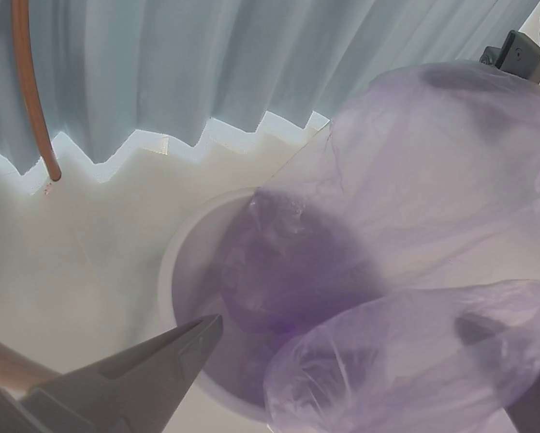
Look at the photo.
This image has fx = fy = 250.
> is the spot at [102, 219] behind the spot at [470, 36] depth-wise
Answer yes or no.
no
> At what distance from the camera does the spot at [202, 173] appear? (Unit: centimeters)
59.1 centimeters
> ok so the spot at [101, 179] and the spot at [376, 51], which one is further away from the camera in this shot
the spot at [376, 51]
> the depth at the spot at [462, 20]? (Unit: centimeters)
70.1 centimeters
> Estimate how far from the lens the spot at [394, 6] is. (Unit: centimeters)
53.8 centimeters
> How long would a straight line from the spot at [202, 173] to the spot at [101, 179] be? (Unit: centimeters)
22.2 centimeters
